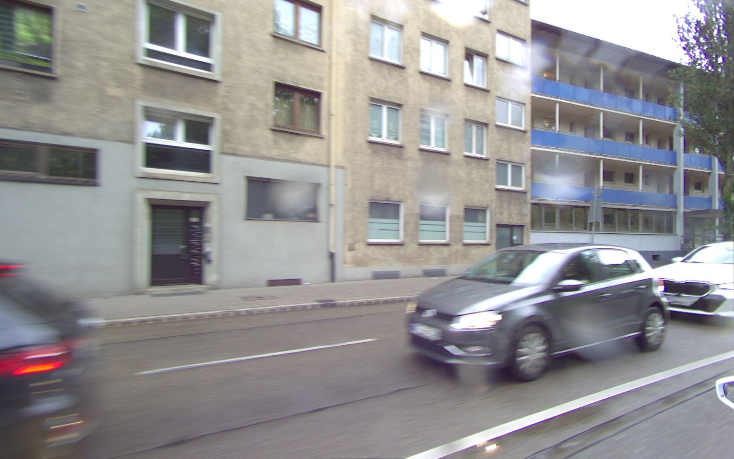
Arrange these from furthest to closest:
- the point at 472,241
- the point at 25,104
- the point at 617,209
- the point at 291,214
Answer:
the point at 617,209
the point at 472,241
the point at 291,214
the point at 25,104

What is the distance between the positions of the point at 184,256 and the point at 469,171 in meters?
11.1

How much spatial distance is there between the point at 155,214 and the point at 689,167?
30.8 metres

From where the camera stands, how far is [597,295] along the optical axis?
15.2 feet

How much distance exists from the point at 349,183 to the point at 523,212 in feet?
29.4

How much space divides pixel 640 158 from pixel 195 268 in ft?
82.2

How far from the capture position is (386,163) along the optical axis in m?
13.6

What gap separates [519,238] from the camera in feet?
57.0

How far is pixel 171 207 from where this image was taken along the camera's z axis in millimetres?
10277

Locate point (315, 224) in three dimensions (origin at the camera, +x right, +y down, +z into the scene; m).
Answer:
(-1.75, -0.25, 12.27)

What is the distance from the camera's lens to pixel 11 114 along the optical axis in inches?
325

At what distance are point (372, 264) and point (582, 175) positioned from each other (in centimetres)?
1725

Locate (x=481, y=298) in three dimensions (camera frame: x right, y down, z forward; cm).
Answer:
(122, 70, 413)

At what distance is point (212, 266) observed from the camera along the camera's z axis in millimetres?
10485

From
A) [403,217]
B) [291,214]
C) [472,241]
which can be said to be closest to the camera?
[291,214]

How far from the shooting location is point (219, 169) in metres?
10.6

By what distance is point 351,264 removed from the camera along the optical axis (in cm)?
1293

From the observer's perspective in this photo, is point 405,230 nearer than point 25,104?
No

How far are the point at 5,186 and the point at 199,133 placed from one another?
5288 millimetres

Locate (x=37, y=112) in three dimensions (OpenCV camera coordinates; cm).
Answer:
(-751, -260, 851)

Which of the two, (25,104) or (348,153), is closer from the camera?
(25,104)

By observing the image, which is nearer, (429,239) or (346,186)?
(346,186)

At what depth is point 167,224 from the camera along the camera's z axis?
10.2 meters
